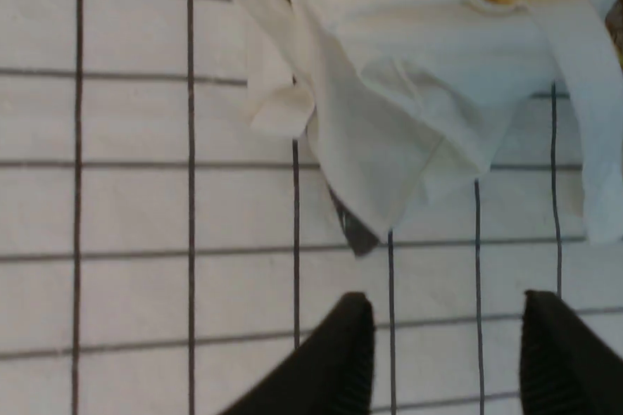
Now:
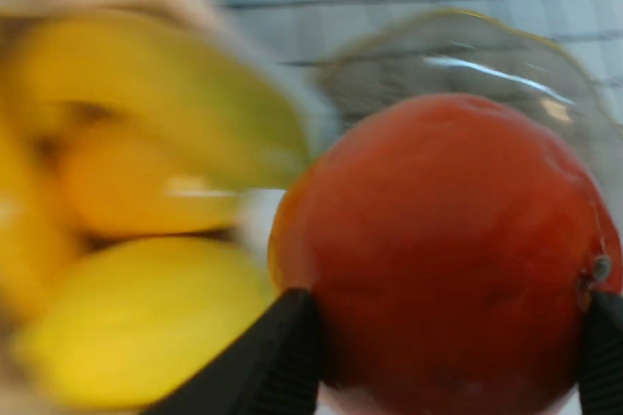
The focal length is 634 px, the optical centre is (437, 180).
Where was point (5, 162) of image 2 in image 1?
out of view
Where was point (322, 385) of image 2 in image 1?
on the gripper
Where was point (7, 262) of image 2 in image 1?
out of view
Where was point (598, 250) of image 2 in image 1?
moved
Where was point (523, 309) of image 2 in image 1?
moved
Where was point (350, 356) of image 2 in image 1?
moved
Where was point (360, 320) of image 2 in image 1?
moved
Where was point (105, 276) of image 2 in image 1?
out of view
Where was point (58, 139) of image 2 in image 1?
out of view
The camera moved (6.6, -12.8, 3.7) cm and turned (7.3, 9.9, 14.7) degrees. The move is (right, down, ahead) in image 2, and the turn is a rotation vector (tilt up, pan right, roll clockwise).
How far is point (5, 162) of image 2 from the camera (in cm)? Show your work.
Same point in image 1: out of view, so can't triangulate
Depth by eye ≈ 25.4 cm
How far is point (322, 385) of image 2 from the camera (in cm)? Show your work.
Same point in image 1: it moves with the camera, so can't triangulate
Depth by eye ≈ 11.7 cm
